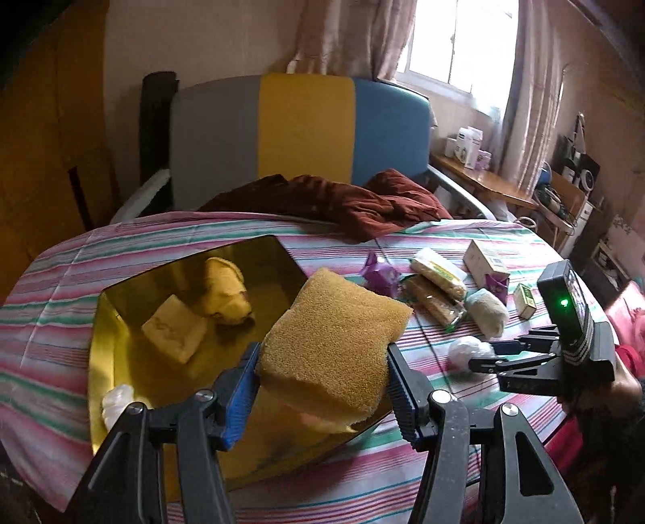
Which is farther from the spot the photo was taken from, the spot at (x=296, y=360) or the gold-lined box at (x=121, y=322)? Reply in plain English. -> As for the spot at (x=296, y=360) and the gold-lined box at (x=121, y=322), the farther away is the gold-lined box at (x=121, y=322).
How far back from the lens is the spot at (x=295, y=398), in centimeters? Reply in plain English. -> In this image, the depth of the spot at (x=295, y=398) is roughly 10.0 cm.
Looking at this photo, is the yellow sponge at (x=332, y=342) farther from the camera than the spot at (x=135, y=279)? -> No
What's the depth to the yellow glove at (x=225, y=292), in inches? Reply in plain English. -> From the viewpoint of this photo, the yellow glove at (x=225, y=292) is 10.3 in away.
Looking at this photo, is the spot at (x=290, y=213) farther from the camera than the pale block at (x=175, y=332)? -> Yes
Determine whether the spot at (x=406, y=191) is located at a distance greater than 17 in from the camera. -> Yes
